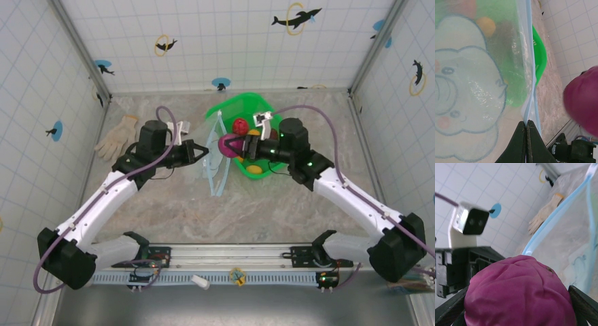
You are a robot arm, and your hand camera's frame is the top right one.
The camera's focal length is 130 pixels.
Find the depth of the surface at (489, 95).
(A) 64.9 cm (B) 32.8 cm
(B)
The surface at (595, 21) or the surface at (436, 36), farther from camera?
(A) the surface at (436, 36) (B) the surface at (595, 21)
(B)
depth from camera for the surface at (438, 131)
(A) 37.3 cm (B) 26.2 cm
(B)
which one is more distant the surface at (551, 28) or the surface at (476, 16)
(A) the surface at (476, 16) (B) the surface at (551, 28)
(B)
